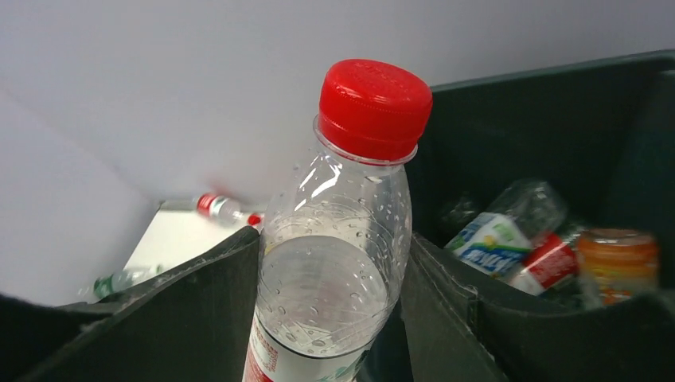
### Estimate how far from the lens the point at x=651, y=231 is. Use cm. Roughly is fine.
Roughly 35 cm.

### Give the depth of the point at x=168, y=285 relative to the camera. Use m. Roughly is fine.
Roughly 0.08 m.

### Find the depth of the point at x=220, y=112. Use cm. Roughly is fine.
Roughly 64 cm.

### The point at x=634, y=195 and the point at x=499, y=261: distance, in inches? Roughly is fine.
Roughly 6 in.

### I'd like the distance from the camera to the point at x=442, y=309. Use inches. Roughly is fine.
Roughly 3 in.

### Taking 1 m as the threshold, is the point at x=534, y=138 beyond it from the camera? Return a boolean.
False

